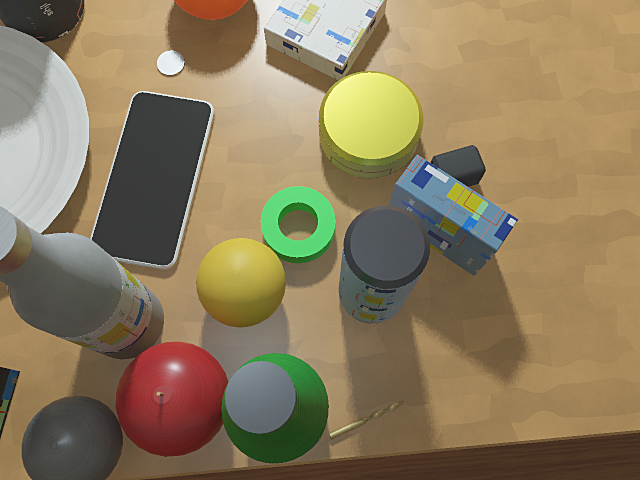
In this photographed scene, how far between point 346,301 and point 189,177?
0.560 ft

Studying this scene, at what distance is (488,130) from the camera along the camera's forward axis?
0.57 m

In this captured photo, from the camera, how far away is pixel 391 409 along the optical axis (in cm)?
50.3

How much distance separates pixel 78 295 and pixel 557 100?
42.8 centimetres

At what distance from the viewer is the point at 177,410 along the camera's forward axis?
438mm

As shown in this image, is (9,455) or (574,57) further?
(574,57)

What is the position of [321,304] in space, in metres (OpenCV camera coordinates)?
(0.001, 0.051, 0.530)

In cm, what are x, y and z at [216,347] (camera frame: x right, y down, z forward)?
(-8.1, 8.4, 52.0)

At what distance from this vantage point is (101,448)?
0.45 meters

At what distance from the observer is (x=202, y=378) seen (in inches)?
17.72

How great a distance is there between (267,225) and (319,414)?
204mm

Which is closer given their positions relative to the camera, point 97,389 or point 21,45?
point 97,389

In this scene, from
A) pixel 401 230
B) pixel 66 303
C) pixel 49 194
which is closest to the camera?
pixel 66 303

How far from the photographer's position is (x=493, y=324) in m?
0.53

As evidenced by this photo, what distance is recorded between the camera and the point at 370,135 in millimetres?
533

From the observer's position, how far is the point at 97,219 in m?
0.54

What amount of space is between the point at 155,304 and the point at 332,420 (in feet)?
0.52

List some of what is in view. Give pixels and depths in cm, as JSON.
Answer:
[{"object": "bottle", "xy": [77, 291], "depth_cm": 37.0}, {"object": "coin", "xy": [170, 63], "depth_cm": 59.0}]
